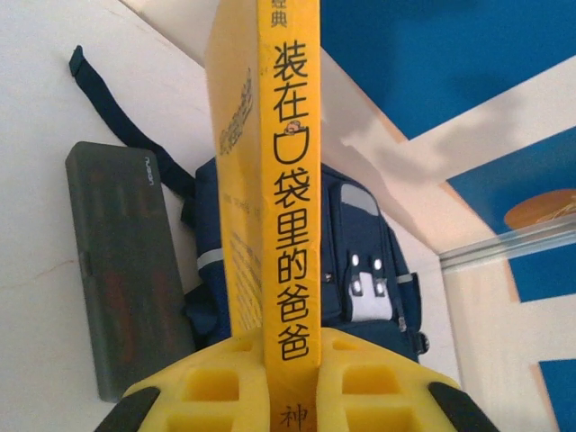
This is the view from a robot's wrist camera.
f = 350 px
### depth from camera for the backpack at (360, 252)
Reply in plain English.
The distance between the lens and the backpack at (360, 252) is 473 mm.

### Tell me how far into the scene the point at (137, 331) sits, measured from the camera. Reply in plain English.
Along the camera's viewing axis, the point at (137, 331) is 257 mm out.

### I'm wondering how far the backpack at (360, 252) is from the point at (126, 310). Reply in plain English.
Measured in 3D, the distance from the point at (126, 310) to the backpack at (360, 252) is 305 mm.

### From this vantage point, how far off is the yellow book at (286, 180)? Reply in plain English.
The distance from the camera to the yellow book at (286, 180) is 66 mm.

### How distant is the yellow book at (286, 180) from the pencil case at (117, 270)? Reply in plain English.
The yellow book at (286, 180) lies at a distance from the pencil case at (117, 270) of about 240 mm.

